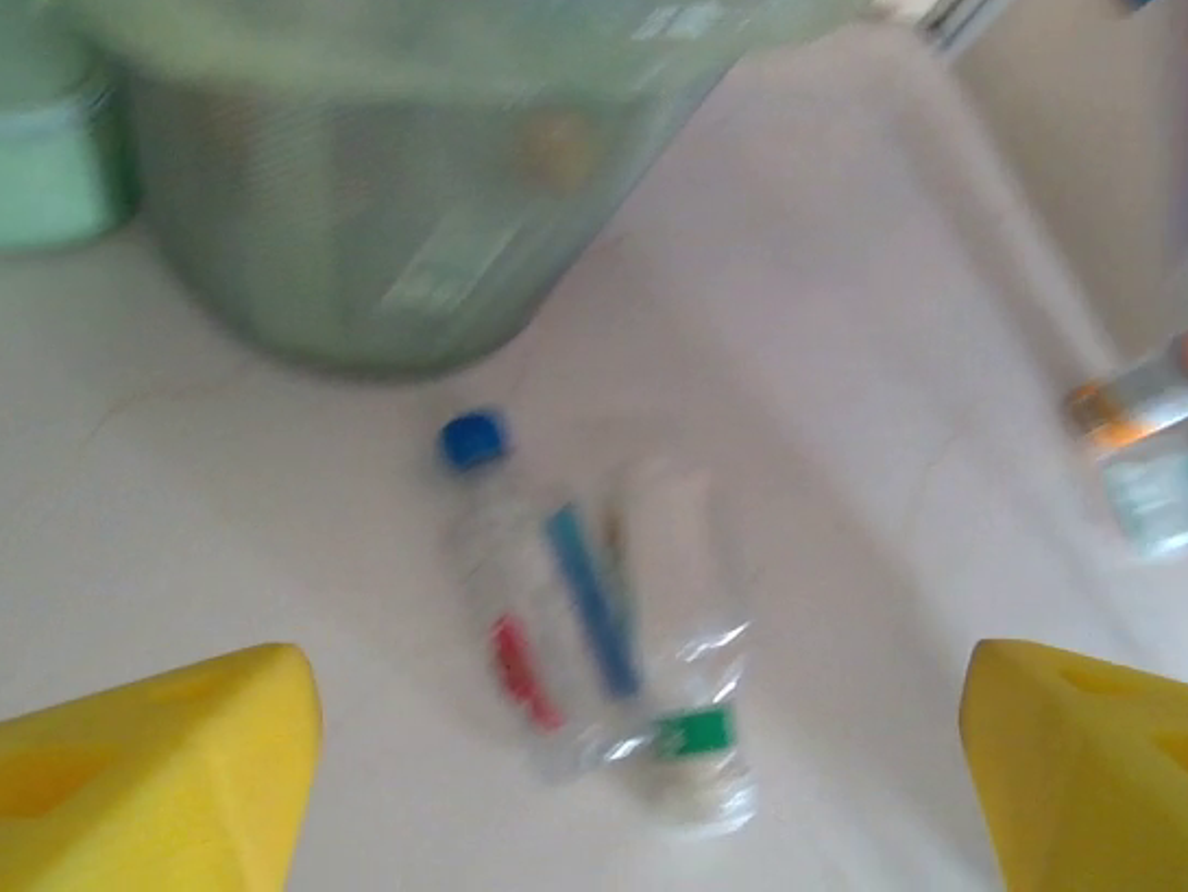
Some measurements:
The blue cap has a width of 3.1 centimeters.
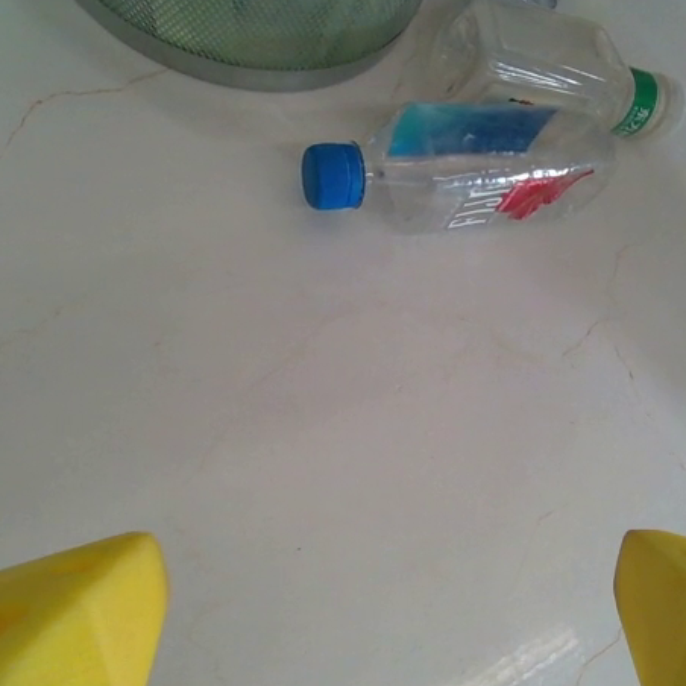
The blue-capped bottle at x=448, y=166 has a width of 5.9 centimeters.
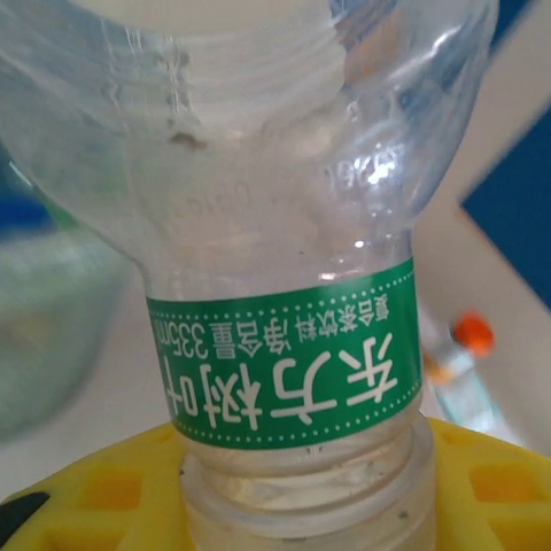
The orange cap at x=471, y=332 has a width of 5.4 centimeters.
